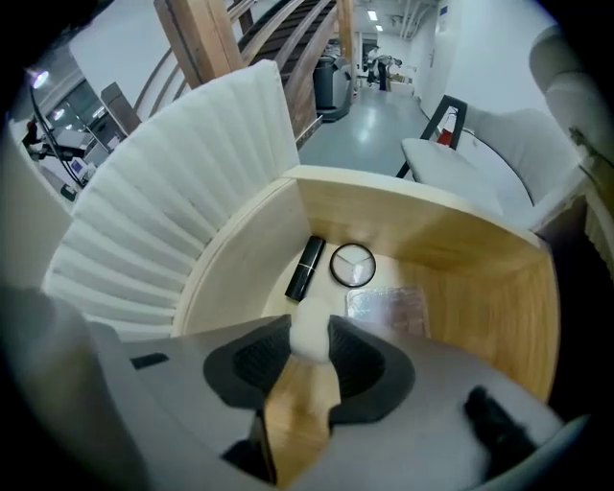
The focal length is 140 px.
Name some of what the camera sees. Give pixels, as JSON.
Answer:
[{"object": "open drawer", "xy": [461, 259]}]

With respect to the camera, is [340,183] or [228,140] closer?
[228,140]

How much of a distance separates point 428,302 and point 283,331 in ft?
0.518

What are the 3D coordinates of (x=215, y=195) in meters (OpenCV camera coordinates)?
(-0.055, -0.028, 0.072)

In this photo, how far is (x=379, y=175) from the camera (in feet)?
0.283

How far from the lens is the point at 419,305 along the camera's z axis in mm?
133

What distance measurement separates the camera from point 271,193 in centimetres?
9.4

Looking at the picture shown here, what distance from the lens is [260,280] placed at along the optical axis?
0.134 meters

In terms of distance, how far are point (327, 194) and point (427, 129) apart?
67.3 centimetres

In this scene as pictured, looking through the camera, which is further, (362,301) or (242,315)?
(362,301)

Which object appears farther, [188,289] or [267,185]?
[267,185]

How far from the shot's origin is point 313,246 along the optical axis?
0.162 metres

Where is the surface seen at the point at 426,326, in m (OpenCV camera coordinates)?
(0.129, 0.092, 0.124)

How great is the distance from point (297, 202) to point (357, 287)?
0.103m

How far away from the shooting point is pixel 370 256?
15.2cm

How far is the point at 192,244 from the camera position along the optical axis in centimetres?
7.2

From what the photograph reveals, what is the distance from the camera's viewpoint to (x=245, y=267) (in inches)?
4.17

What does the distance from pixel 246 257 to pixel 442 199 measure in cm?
14.3
